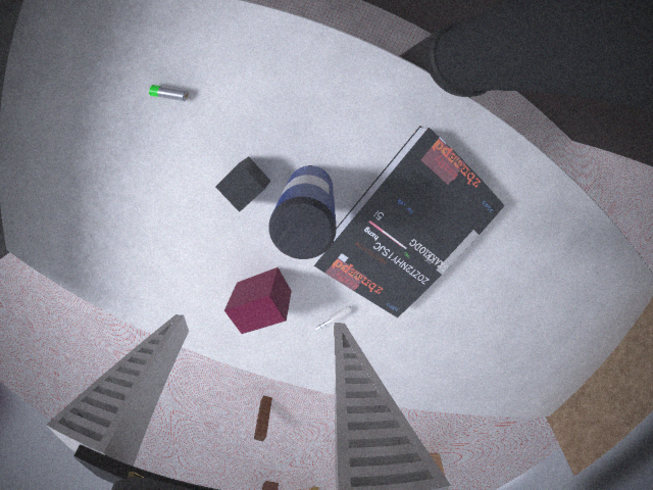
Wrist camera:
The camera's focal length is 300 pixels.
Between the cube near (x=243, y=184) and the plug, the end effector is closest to the cube.
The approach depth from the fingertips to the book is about 20.9 cm.
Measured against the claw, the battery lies left.
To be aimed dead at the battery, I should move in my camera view up.
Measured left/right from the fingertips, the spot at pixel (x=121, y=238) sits 27.8 cm to the left.
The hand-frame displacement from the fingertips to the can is 1.7 cm to the right, 1.7 cm up and 10.6 cm forward.
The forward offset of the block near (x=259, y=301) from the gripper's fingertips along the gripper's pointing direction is 17.3 cm.
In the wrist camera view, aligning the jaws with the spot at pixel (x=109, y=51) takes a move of 25.3 cm to the left and 20.9 cm up.
